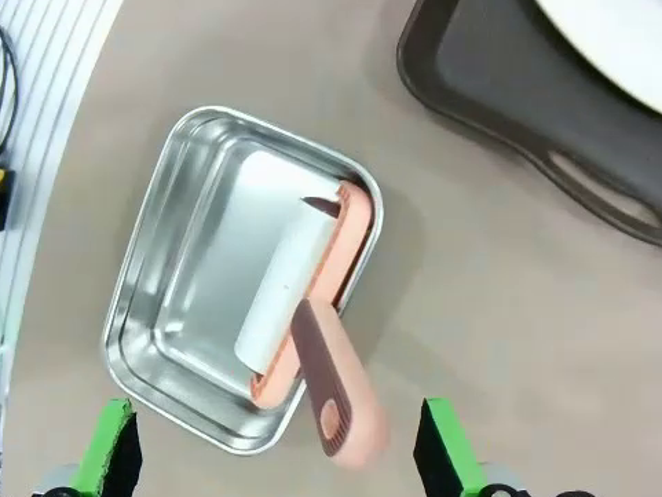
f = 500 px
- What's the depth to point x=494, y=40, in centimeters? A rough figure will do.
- about 27 centimeters
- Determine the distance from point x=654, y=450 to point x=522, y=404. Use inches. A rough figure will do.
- about 5 inches
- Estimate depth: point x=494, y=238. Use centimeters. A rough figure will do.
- about 29 centimeters
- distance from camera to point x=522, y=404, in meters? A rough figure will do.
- about 0.30 meters
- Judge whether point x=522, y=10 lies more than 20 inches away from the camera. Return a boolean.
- false
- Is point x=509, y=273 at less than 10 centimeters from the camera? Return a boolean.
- false
